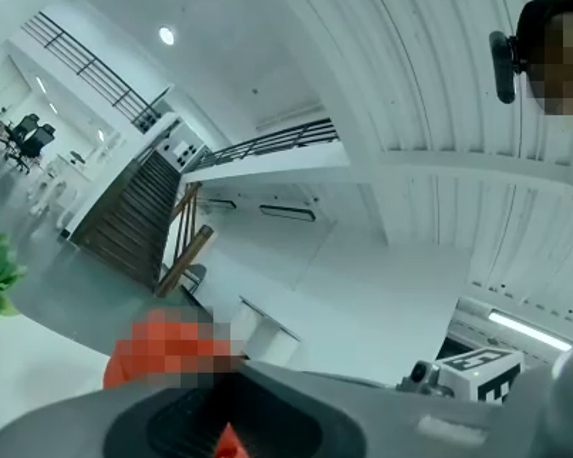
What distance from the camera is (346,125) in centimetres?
180.1

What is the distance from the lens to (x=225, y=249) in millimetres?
4000

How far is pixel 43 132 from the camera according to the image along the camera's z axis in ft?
7.101

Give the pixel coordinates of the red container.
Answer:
(157, 349)

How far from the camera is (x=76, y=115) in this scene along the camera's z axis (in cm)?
302.6

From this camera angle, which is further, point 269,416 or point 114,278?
point 114,278

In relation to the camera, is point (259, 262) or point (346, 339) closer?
point (346, 339)

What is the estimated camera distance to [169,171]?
473.0 centimetres

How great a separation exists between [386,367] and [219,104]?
6.073 metres

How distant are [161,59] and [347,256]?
6.438 m

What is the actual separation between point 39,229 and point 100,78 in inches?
172.81

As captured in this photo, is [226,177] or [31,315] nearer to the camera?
[31,315]

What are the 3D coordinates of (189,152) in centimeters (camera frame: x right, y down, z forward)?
(-256.3, -219.4, 543.3)

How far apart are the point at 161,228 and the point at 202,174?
1.651 metres

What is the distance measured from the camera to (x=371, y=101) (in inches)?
68.19

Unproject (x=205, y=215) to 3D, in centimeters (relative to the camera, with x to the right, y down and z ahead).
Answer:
(-191.4, -35.6, 490.3)

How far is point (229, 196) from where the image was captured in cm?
439.6

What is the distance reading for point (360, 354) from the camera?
2105 mm
